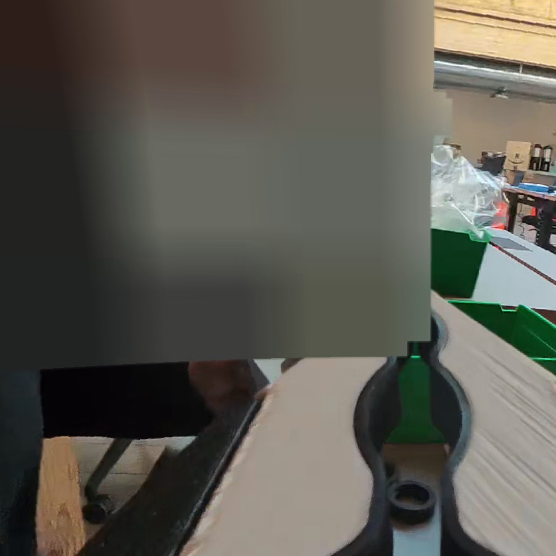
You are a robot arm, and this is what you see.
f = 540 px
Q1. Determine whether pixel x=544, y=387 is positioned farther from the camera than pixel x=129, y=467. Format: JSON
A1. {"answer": false}

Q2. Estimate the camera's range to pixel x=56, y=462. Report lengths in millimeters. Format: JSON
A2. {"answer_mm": 1120}

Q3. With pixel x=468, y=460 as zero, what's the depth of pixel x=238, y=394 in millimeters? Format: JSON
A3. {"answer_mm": 269}

